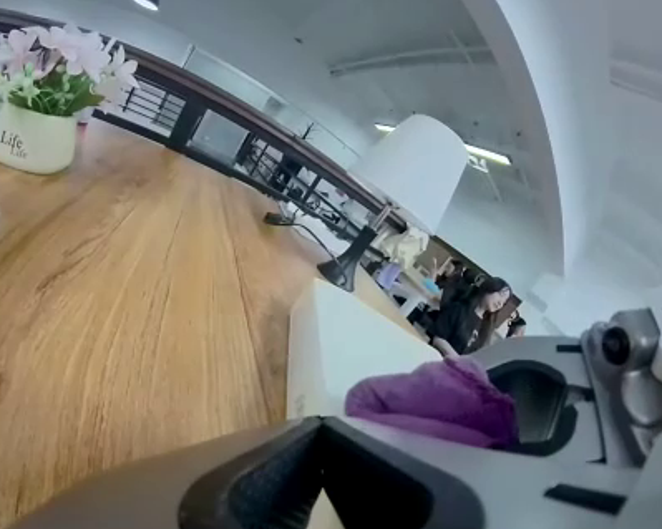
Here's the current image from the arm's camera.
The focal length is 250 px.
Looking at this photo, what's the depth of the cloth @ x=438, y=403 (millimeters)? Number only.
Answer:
104
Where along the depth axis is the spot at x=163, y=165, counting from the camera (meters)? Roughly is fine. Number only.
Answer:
0.51
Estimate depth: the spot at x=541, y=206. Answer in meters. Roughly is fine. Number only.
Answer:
3.49
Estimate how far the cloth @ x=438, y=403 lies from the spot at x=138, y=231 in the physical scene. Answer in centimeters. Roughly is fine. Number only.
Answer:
34
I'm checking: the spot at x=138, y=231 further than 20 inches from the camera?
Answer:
no
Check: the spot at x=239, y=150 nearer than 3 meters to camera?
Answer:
no
